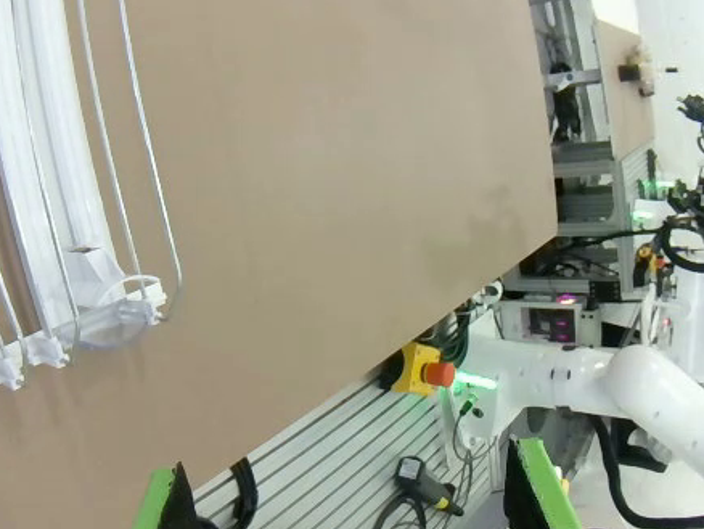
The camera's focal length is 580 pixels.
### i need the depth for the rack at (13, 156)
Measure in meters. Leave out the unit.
0.319

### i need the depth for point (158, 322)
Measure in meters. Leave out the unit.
0.394

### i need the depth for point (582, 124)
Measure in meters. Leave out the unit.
4.102

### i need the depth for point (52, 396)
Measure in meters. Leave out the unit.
0.346

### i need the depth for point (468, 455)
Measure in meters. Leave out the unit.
1.081

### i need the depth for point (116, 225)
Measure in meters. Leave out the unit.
0.388

